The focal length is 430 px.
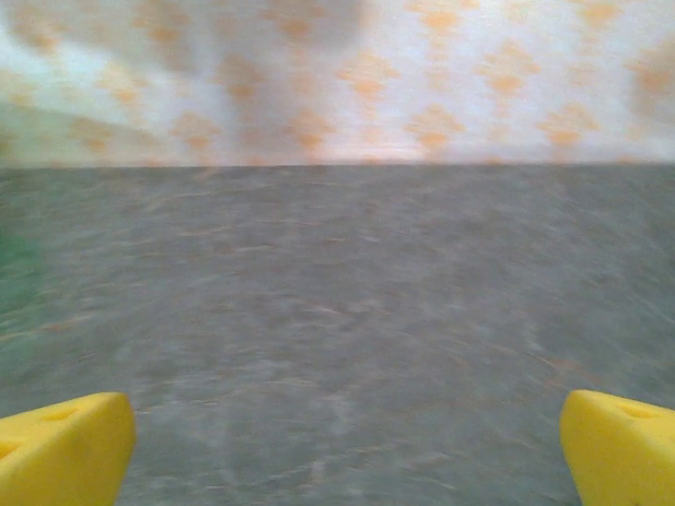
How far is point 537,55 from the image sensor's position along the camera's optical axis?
411mm

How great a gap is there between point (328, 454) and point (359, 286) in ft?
0.45

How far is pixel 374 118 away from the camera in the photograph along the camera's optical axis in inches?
18.83

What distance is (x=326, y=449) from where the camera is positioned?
10.21 inches

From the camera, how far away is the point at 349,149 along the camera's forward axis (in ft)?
1.66

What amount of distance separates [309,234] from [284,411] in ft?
0.59

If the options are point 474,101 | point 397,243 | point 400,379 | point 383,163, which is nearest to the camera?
point 400,379

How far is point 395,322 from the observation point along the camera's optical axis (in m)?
0.33

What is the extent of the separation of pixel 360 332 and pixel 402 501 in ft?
0.39

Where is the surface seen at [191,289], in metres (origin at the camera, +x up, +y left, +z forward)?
(-0.031, 0.126, 0.373)

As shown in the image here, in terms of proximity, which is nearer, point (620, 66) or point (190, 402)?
point (190, 402)

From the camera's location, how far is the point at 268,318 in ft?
1.12

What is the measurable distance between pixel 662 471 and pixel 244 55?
48.0 centimetres

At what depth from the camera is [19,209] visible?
0.49 m

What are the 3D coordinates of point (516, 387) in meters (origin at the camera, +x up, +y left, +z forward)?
(-0.088, -0.118, 0.277)

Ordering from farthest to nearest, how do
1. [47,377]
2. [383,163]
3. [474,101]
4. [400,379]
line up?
1. [383,163]
2. [474,101]
3. [47,377]
4. [400,379]

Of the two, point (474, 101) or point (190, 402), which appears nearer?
point (190, 402)

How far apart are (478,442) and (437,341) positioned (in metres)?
0.07

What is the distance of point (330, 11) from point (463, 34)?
0.13 meters

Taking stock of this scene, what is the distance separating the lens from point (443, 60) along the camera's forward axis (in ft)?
1.40

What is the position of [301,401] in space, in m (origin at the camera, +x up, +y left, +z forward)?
(-0.099, 0.024, 0.284)

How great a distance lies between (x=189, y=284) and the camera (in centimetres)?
37.6

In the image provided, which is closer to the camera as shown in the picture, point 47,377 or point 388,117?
point 47,377
